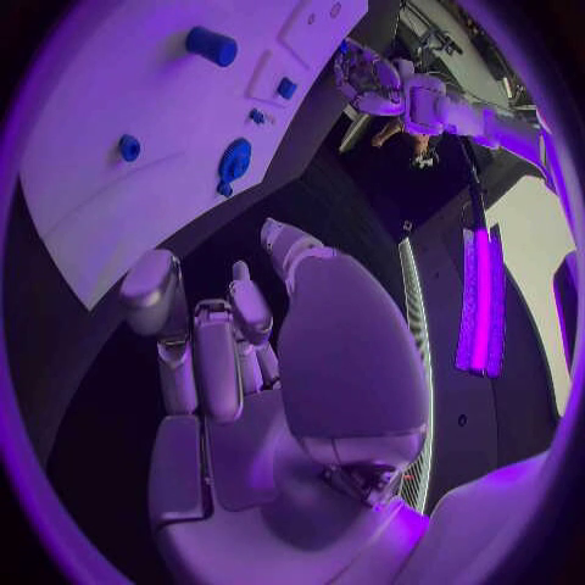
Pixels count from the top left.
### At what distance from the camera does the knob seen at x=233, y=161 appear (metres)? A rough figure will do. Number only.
0.20

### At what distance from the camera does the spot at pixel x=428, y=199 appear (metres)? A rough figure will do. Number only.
1.90

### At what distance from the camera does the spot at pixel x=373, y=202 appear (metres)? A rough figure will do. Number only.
2.18

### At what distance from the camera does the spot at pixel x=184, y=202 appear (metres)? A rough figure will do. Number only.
0.18

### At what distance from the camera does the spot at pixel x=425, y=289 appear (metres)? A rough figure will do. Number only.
1.62

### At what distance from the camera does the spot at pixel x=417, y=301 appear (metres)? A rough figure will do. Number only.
1.63

